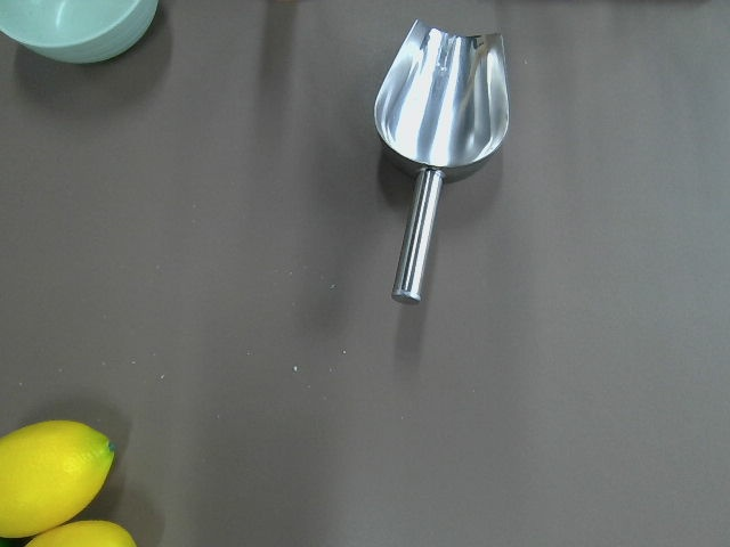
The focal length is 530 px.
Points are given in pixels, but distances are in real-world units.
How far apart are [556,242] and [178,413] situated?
303 mm

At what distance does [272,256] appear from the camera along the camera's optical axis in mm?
401

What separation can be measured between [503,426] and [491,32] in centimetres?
31.4

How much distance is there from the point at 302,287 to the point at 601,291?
0.721 feet

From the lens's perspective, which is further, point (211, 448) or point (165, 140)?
point (165, 140)

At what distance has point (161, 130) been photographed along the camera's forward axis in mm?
428

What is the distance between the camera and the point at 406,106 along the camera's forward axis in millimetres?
395

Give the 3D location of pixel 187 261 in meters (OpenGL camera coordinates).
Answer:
(-0.136, 0.008, -0.402)

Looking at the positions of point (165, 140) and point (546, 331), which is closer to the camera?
point (546, 331)

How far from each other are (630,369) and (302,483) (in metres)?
0.243

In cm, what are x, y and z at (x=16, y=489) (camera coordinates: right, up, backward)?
(-20.9, -13.0, -31.3)

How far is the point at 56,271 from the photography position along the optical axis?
405 millimetres

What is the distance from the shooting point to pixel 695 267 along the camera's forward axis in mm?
387

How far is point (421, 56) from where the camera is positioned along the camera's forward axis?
410 millimetres

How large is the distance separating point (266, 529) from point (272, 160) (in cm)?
27.1

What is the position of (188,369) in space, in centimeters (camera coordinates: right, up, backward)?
(-12.9, -7.1, -38.4)

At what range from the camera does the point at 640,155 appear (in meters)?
0.407

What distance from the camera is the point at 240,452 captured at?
1.214 feet

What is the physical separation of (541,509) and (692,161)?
284 mm

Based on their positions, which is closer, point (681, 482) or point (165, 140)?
point (681, 482)

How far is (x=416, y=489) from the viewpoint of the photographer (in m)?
0.360
